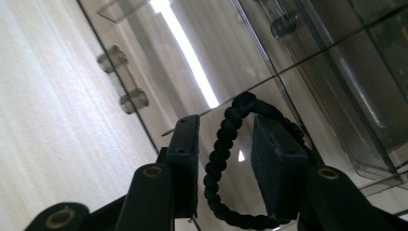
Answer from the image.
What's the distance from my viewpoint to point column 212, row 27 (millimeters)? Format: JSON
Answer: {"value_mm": 154}
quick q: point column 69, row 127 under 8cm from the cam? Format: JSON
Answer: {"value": false}
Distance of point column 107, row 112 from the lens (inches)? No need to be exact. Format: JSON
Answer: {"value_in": 6}
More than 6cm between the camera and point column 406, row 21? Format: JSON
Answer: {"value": true}
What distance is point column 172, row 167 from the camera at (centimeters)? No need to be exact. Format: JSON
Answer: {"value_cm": 7}
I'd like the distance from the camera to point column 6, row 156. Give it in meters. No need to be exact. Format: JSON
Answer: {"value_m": 0.15}
